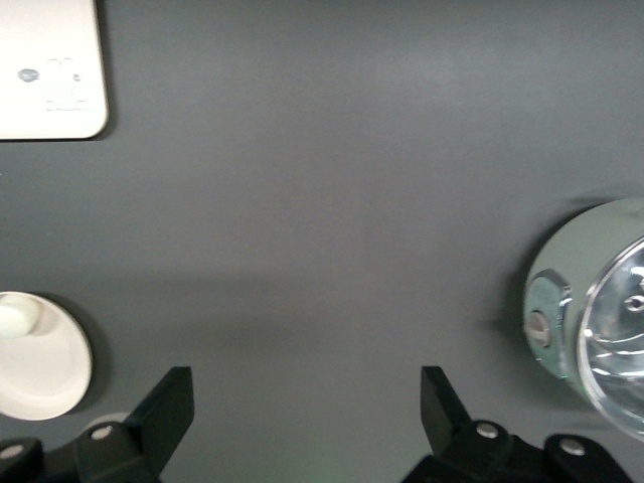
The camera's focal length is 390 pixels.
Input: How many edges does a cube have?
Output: A cube has twelve edges.
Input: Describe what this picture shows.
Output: A robot gripper's two black fingers reach over a plain grey surface, with a pale green lamp-like object on the right, a round white object on the left and part of a white rounded-corner object at the top left.
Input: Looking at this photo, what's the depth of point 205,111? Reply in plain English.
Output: Maybe 0.490m.
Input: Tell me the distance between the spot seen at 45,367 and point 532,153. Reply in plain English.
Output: approx 0.740m
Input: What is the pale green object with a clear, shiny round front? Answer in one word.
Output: Flashlight
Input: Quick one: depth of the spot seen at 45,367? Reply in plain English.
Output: The camera is 0.575m from the spot seen at 45,367.
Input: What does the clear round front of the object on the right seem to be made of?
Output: Clear plastic or glass
